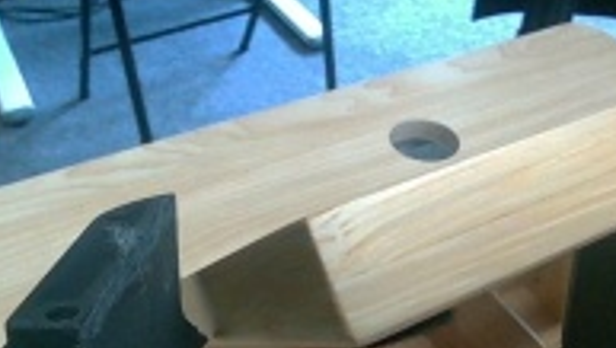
Which is the closer of the two, the spot at 52,33 or the spot at 23,324? Format: JSON
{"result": "spot at 23,324"}
The spot at 7,62 vs the spot at 55,346: is the first one nearer the camera? Format: JSON
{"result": false}
How far is the spot at 7,62 located from the spot at 55,346? (in cm) Format: JSON
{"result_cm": 167.8}
